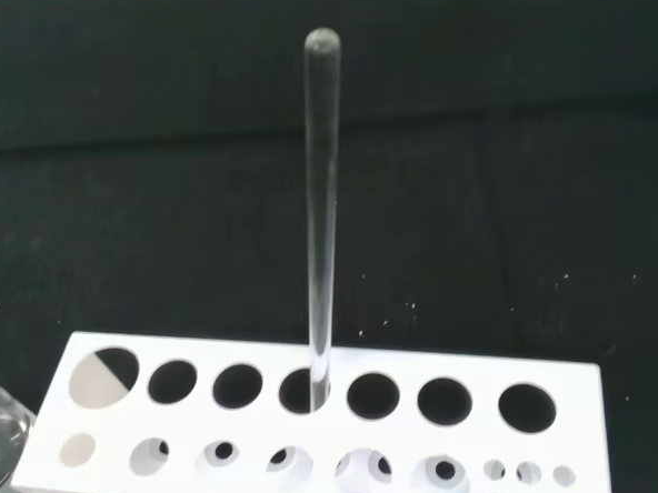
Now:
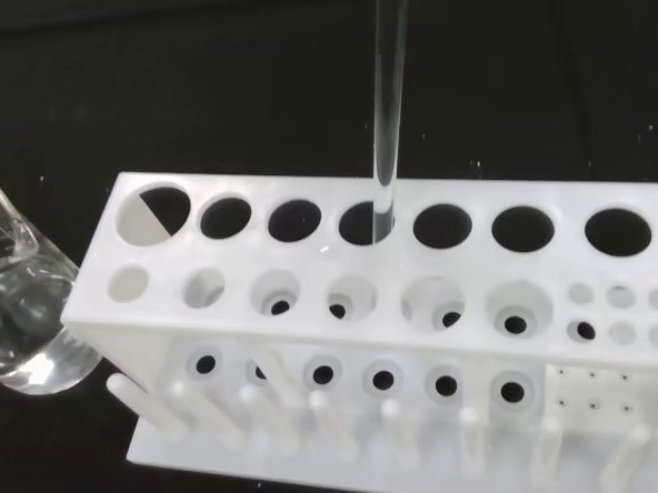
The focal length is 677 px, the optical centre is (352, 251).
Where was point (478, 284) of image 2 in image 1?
[404, 457]
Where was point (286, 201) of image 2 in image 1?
[230, 365]
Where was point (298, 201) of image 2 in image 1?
[241, 365]
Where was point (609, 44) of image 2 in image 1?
[530, 194]
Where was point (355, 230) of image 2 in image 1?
[295, 389]
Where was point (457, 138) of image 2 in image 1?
[394, 278]
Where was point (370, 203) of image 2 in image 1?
[307, 371]
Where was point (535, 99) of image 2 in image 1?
[464, 243]
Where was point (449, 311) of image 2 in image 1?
[383, 457]
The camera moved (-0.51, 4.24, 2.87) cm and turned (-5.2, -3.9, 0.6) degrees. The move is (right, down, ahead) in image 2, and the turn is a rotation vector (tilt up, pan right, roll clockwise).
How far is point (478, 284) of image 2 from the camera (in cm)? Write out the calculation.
Same point in image 1: (404, 457)
Lens distortion: small
Corrected for the turn = (404, 457) rotated by (5.2, 3.9, -0.6) degrees = (451, 392)
Shift in y = 392 - 284 = 108 px
Pixels from centre = 392 - 251 = 141 px
Depth = (focal length × move down - pixels from centre × move ahead) / shift = (677 × 4.24 - 141 × 2.87) / 108 = (2870.48 - 404.67) / 108 = 2465.81 / 108 = 22.8 cm
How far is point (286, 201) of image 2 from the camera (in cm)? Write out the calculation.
Same point in image 1: (230, 365)
Lens distortion: small
Corrected for the turn = (230, 365) rotated by (5.2, 3.9, -0.6) degrees = (279, 303)
Shift in y = 303 - 201 = 102 px
Pixels from centre = 303 - 251 = 52 px
Depth = (focal length × move down - pixels from centre × move ahead) / shift = (677 × 4.24 - 52 × 2.87) / 102 = (2870.48 - 149.24) / 102 = 2721.24 / 102 = 26.7 cm
